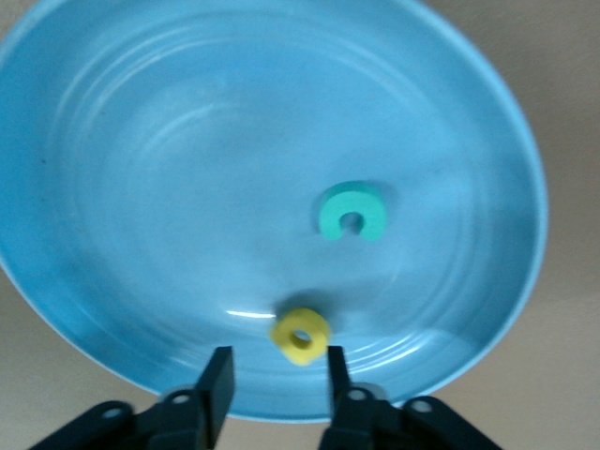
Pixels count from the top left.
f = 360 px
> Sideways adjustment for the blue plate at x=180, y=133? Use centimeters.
left 3.2 cm
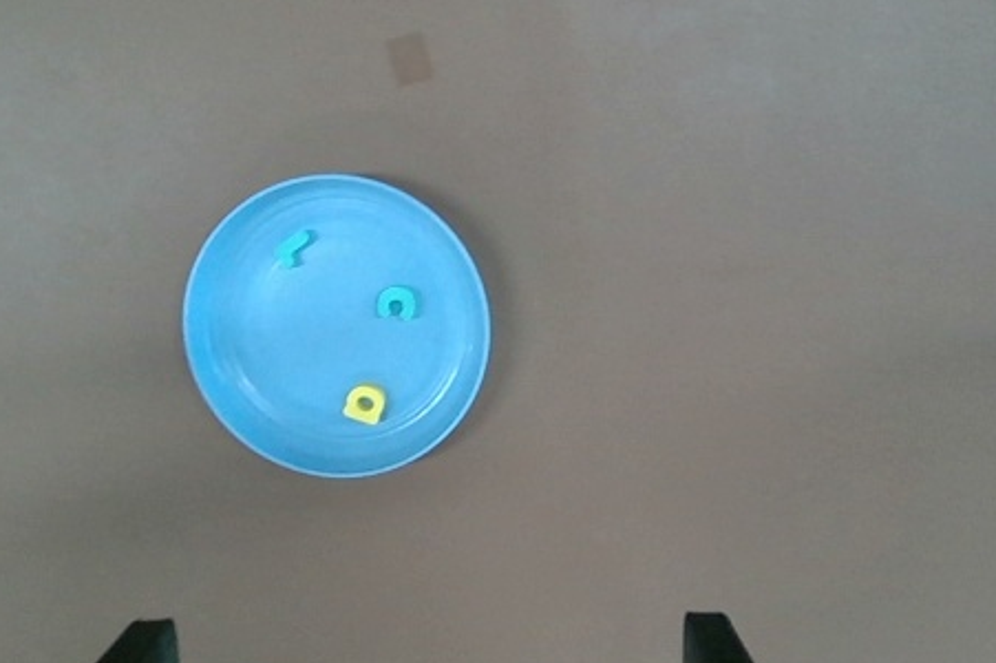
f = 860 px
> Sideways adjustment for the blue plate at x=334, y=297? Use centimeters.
left 9.3 cm
